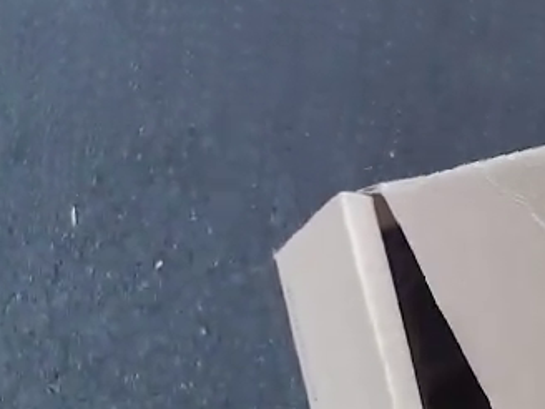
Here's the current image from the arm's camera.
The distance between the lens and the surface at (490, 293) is 0.172 m.
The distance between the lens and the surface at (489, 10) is 0.285 m.
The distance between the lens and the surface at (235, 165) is 0.262 m.
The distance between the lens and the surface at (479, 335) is 0.171 m.
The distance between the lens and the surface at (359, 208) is 0.173 m.
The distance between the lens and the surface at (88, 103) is 0.259 m.
